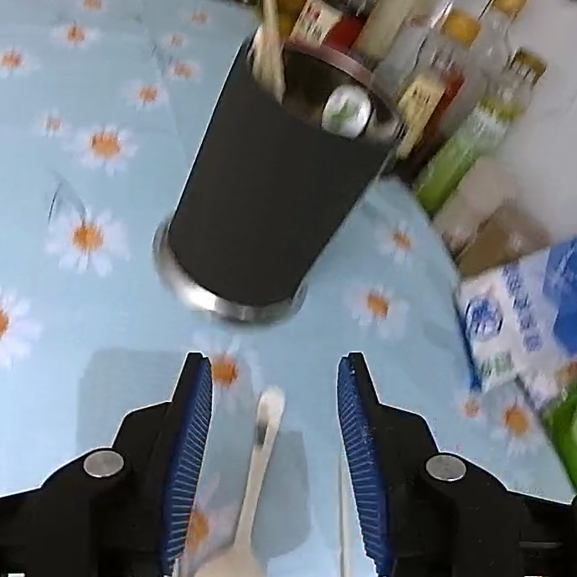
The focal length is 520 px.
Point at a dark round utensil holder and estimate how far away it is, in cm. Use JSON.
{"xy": [273, 185], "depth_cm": 27.5}
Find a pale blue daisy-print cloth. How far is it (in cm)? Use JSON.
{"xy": [40, 321], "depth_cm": 28.9}
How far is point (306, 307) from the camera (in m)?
0.386
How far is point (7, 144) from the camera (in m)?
0.374
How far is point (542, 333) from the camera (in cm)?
40.3
